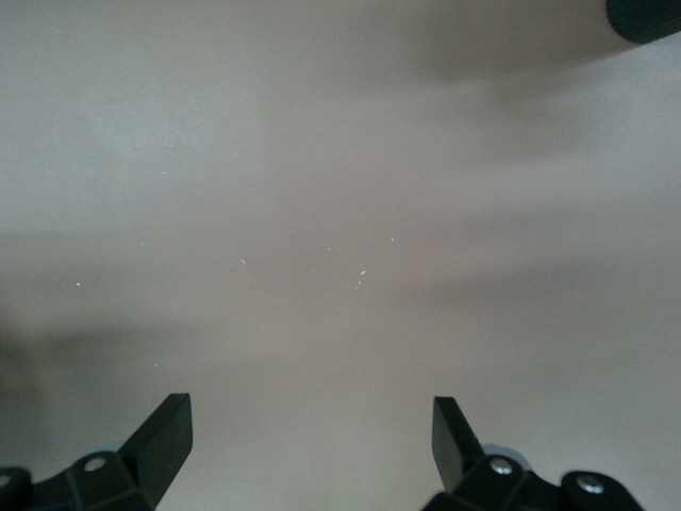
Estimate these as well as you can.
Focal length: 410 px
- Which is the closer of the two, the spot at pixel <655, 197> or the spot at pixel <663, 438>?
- the spot at pixel <655, 197>
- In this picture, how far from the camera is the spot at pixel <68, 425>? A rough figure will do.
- approx. 592 mm
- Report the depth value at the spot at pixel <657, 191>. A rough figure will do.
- approx. 508 mm
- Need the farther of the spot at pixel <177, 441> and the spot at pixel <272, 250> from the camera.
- the spot at pixel <272, 250>
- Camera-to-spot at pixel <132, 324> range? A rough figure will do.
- approx. 554 mm
